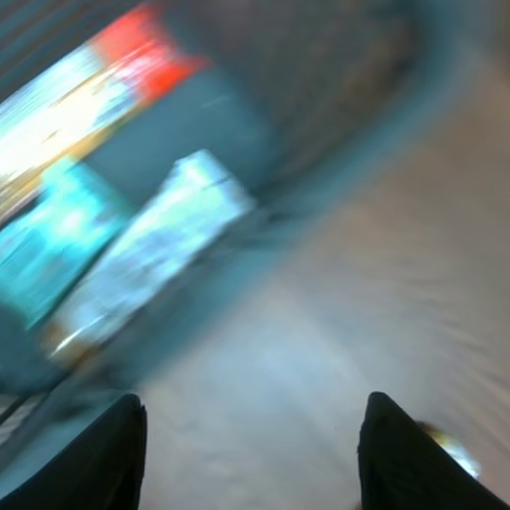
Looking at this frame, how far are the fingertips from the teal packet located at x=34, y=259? Roughly 14 in
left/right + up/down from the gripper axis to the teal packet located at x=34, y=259 7 in to the left, then 4 in down
